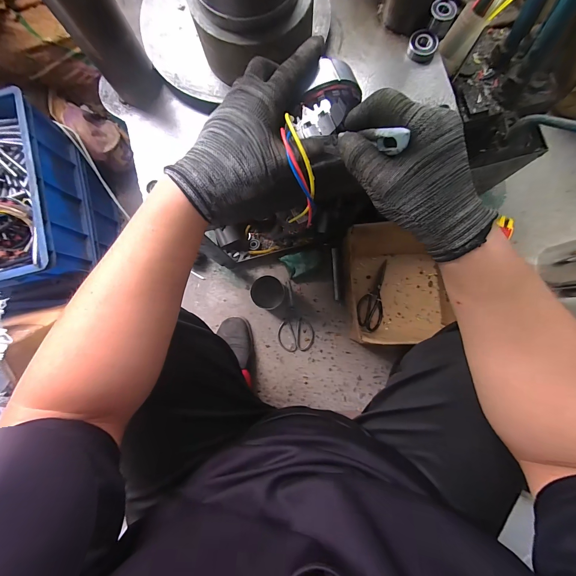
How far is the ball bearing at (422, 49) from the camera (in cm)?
40.4
